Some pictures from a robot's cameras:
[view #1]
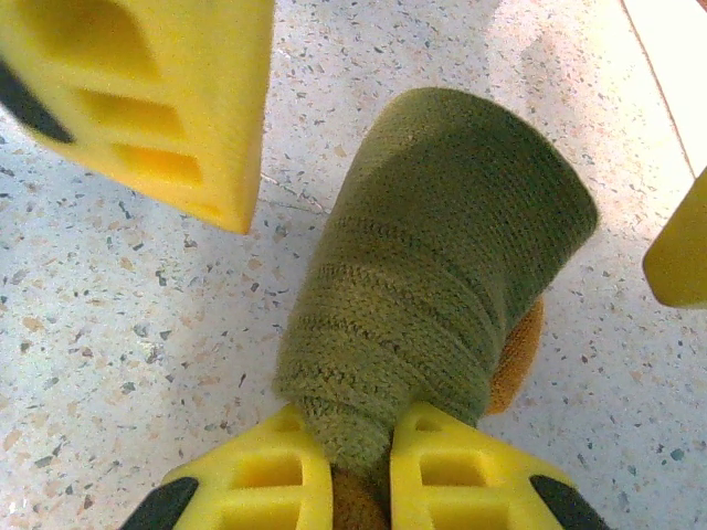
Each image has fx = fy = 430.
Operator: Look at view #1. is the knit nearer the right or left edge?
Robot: right
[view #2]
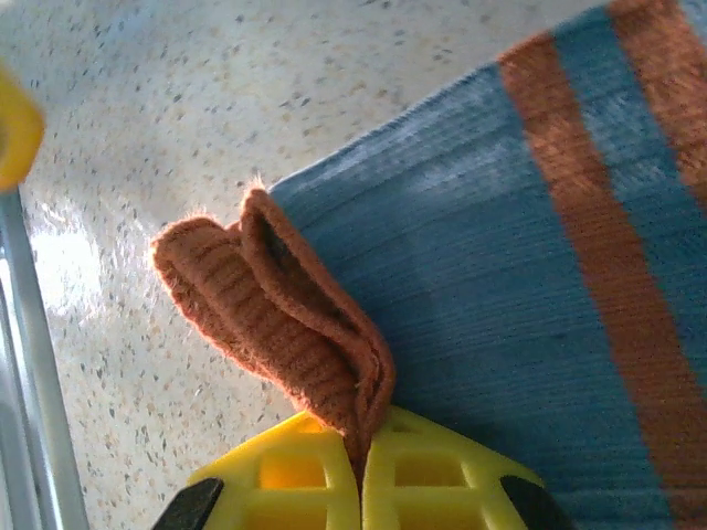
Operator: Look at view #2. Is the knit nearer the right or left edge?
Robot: left
